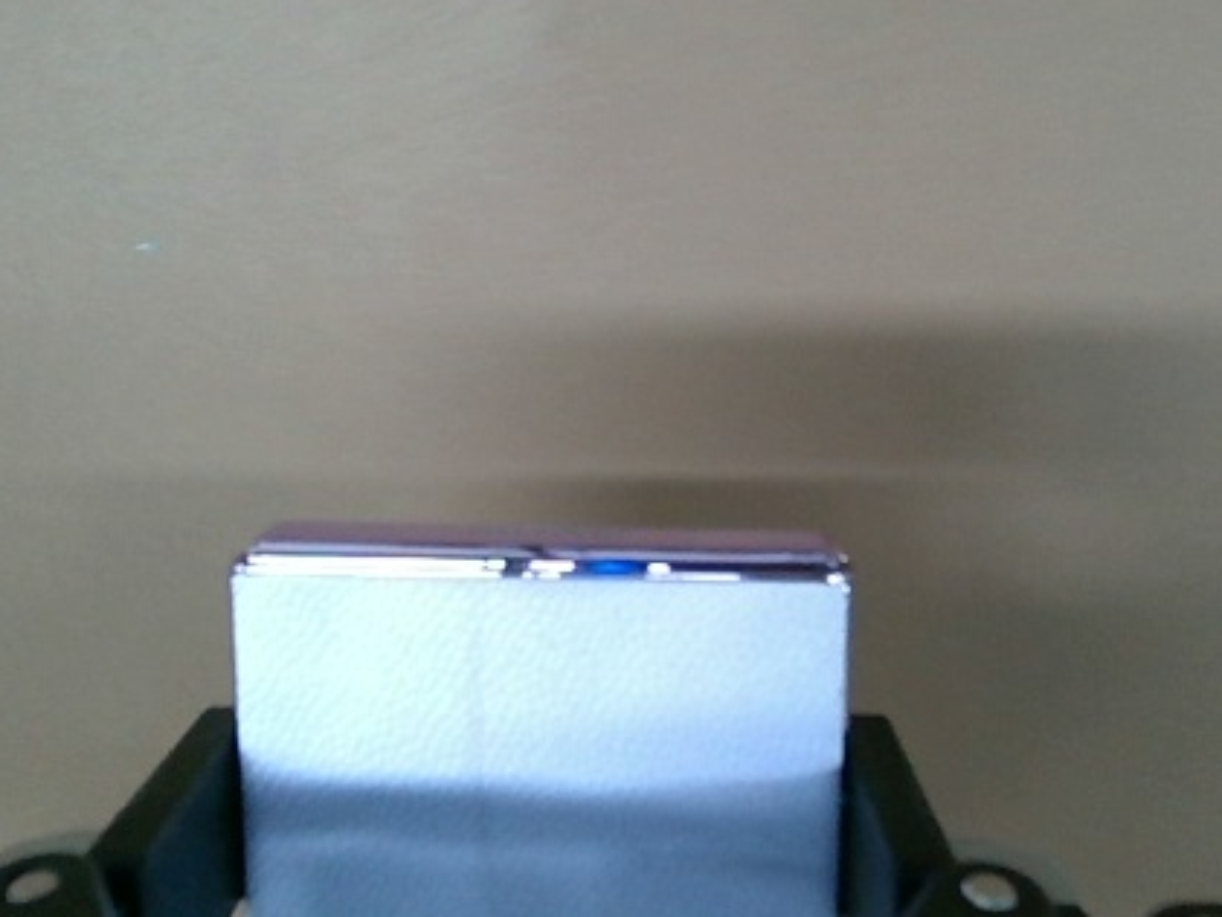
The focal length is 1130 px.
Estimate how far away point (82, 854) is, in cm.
11.5
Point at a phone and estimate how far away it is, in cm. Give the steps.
Position in the image: (544, 755)
Edge pixels: (242, 780), (837, 780)
Span in the image = 837 - 242 = 595 px
Physical span ~ 7.2 cm
Distance = focal length * physical span / span in the image = 1130 * 7.2 / 595 = 13.7 cm
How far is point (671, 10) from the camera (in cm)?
22.0
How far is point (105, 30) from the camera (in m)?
0.223
